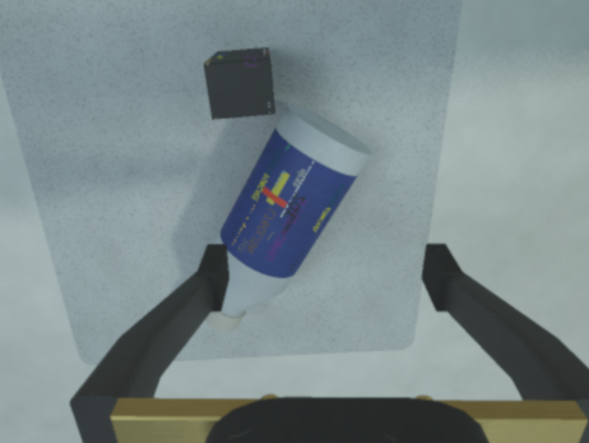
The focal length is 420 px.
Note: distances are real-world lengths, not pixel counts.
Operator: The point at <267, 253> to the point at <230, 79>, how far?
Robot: Roughly 107 mm.
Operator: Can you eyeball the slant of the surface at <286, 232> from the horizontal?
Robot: Roughly 3°.
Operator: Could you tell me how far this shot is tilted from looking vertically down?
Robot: Roughly 27°.
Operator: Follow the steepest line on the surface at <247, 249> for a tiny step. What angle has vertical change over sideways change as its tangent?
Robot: Roughly 27°.
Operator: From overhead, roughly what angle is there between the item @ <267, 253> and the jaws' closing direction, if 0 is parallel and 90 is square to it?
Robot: Roughly 60°.
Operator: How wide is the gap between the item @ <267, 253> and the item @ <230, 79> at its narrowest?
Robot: Roughly 9 mm.
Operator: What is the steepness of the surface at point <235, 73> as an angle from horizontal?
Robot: Roughly 0°.
